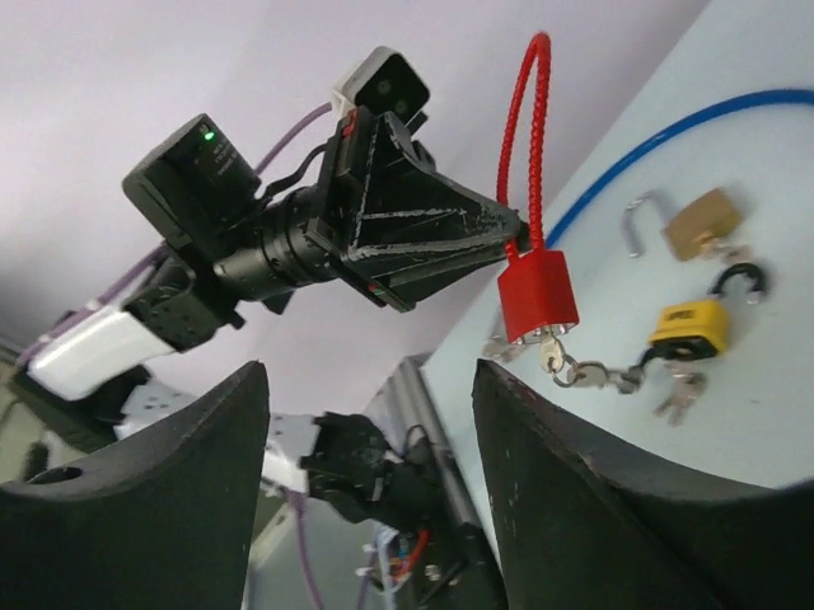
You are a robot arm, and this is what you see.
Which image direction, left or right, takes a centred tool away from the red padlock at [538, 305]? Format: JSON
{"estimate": "left"}
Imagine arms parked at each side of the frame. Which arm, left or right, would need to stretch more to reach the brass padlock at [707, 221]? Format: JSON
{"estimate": "left"}
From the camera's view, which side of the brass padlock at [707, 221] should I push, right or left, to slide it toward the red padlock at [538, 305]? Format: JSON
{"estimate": "right"}
